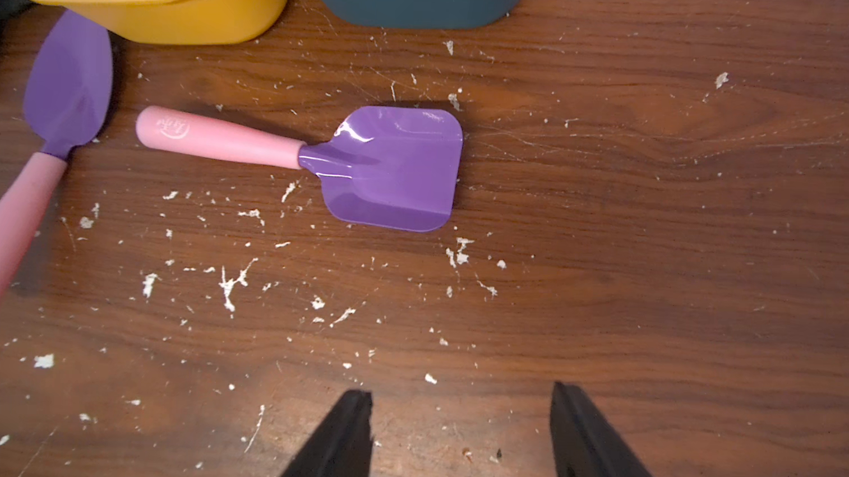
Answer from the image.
Which side of the image is free of the yellow plastic tub at [227, 4], right or left?
Right
Which half of the photo would you search to find the part of the yellow plastic tub at [227, 4], left or right?
Left
